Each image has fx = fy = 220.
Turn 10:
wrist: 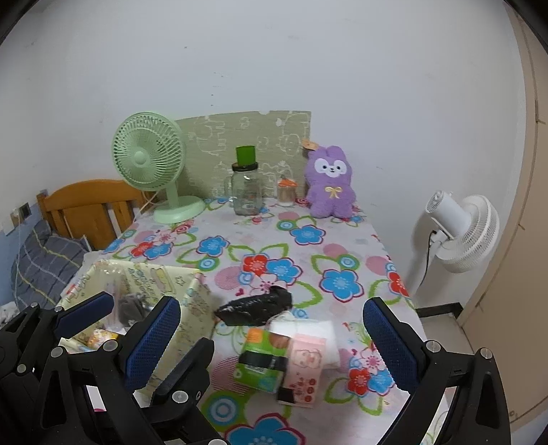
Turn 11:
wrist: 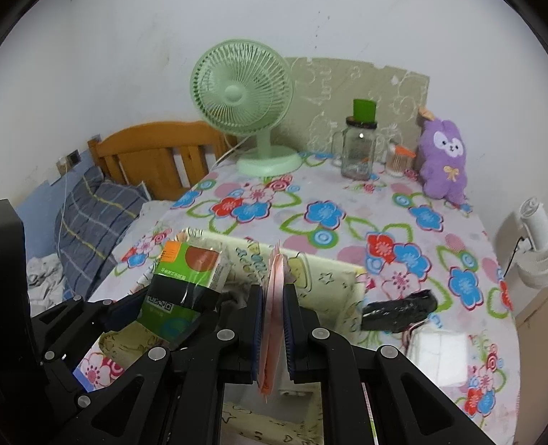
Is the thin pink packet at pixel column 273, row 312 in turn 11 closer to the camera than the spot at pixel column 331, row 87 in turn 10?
yes
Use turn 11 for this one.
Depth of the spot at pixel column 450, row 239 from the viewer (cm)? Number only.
32.3
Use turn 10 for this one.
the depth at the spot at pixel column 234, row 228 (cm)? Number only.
55.8
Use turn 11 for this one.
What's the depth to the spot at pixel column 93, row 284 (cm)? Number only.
61.5
